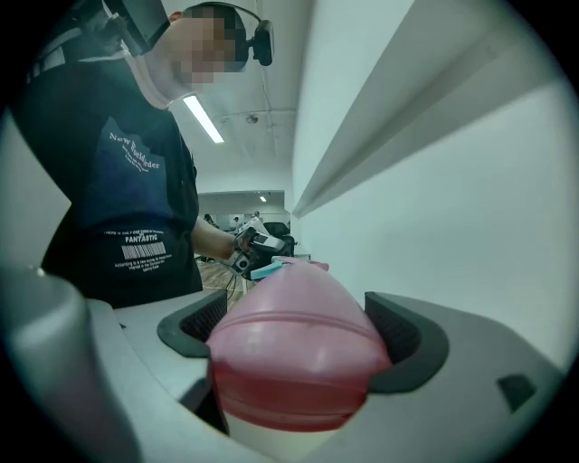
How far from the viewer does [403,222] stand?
13.42 inches

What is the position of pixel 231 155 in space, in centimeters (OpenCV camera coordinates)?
(-173.5, -193.6, 323.3)

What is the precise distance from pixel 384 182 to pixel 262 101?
7.417ft

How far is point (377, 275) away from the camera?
1.514ft

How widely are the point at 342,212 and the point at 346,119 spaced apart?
0.53m

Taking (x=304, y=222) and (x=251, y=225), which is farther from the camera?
(x=304, y=222)

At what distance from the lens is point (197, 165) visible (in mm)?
3179

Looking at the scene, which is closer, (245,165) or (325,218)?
(325,218)

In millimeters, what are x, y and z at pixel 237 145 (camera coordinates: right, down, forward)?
(-1396, -1964, 2850)

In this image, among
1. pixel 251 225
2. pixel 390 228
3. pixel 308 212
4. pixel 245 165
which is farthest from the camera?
pixel 245 165

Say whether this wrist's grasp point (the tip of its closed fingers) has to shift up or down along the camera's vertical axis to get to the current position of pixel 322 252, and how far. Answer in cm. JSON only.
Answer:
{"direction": "down", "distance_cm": 18.3}

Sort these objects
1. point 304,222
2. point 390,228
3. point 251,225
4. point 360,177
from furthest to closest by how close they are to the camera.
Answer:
1. point 304,222
2. point 360,177
3. point 390,228
4. point 251,225

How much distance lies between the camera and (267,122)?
6.998 ft

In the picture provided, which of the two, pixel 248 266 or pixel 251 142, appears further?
pixel 251 142

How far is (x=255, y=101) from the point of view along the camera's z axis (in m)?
1.61

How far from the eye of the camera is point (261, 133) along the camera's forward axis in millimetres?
2511

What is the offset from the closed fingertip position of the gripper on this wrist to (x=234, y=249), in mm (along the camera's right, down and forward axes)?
(-141, 0, 208)

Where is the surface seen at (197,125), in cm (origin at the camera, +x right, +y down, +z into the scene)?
(-201.7, -209.8, 206.9)

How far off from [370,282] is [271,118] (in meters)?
2.60

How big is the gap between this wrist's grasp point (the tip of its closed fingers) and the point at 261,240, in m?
0.19

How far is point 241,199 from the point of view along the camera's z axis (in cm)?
539.2

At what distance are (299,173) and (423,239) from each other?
1.48 m

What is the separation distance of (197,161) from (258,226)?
4.31 m

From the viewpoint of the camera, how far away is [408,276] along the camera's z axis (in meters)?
0.31

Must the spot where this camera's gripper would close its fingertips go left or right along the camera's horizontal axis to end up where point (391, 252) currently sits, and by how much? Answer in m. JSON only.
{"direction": "right", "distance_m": 0.319}

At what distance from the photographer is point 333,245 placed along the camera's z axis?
96.7 cm

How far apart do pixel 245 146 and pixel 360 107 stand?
335.6 centimetres
